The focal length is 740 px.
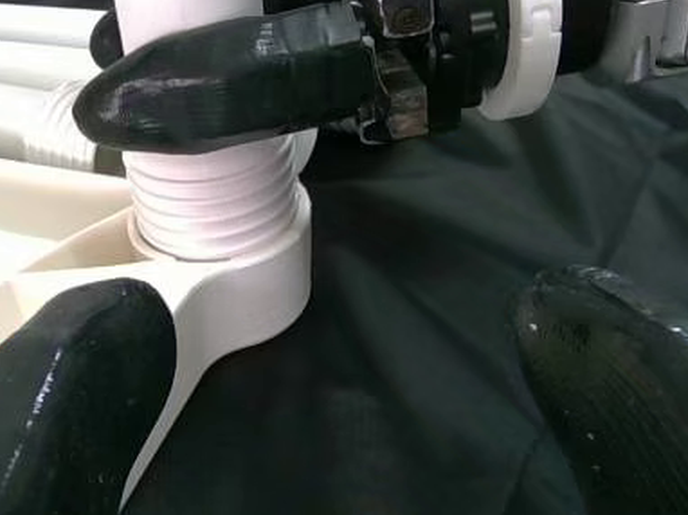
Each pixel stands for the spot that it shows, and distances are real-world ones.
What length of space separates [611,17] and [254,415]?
0.462 feet

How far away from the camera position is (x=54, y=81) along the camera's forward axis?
30.3 cm

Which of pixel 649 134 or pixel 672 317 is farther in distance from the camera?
pixel 649 134

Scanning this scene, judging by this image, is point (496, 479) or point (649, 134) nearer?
point (496, 479)

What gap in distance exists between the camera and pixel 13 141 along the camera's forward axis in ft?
0.813

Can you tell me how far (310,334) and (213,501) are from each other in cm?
6.5

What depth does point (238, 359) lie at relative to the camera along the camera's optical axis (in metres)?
0.224

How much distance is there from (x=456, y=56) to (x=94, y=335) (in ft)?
0.415

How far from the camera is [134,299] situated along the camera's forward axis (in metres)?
0.091

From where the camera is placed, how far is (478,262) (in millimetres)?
258

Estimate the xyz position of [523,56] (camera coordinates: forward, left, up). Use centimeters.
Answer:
(17.6, -4.2, 4.8)

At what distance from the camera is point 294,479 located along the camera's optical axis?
18.9cm

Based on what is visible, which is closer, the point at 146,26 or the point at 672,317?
the point at 672,317

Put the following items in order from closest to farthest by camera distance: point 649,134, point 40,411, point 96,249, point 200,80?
1. point 40,411
2. point 200,80
3. point 96,249
4. point 649,134

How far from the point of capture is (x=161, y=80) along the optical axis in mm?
155

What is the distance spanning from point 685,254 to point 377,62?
15.1 centimetres

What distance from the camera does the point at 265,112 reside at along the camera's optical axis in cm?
15.8

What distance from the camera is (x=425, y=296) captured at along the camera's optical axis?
0.803 feet

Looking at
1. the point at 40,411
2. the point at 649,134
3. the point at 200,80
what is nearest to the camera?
the point at 40,411

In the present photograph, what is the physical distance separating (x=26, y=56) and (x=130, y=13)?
0.167 m

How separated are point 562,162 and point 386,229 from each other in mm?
85

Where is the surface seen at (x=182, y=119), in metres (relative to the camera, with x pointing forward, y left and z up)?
(0.157, 0.036, 0.030)

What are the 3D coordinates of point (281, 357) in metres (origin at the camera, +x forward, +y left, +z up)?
(0.224, 0.020, -0.031)
